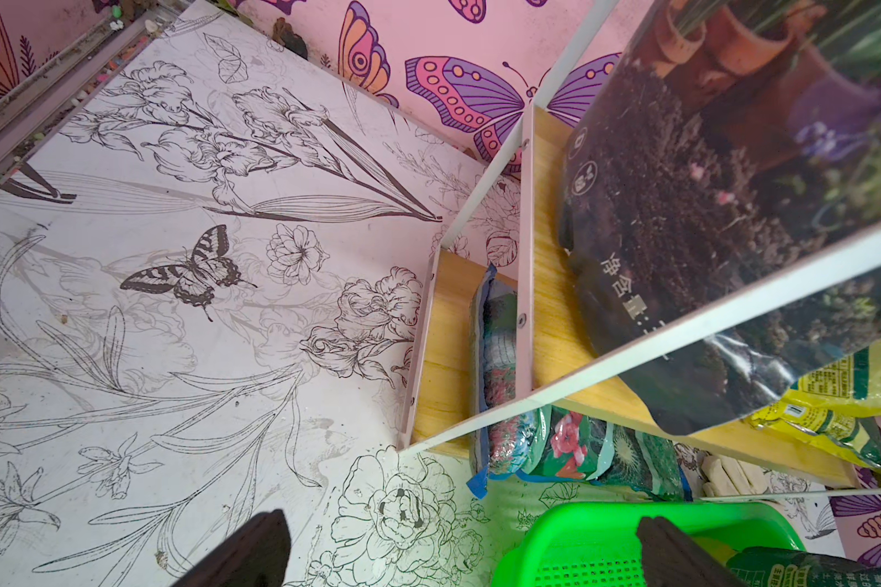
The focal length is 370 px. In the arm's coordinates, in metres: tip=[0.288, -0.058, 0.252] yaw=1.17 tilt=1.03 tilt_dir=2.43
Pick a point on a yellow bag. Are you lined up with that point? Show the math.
Yellow bag: pixel (855, 397)
Where the gripper would land if lowered straight down: (318, 537)
Gap right in the picture ≈ 0.229 m
Gap up in the picture ≈ 0.061 m
Picture right, in the arm's axes = (cos(yaw), sin(yaw)) = (cos(1.17), sin(1.17)) = (0.390, 0.921)
Picture up, in the arm's axes = (-sin(yaw), cos(yaw)) = (-0.921, 0.390)
Move = gap right * picture right + gap up * picture up = 0.229 * (0.390, 0.921) + 0.061 * (-0.921, 0.390) = (0.033, 0.235) m
Target = tip + move = (0.288, -0.058) + (0.033, 0.235) = (0.321, 0.177) m
Length of the move = sqrt(0.033^2 + 0.235^2) = 0.237 m
Lined up (within 0.02 m)? 0.237 >= 0.02, so no
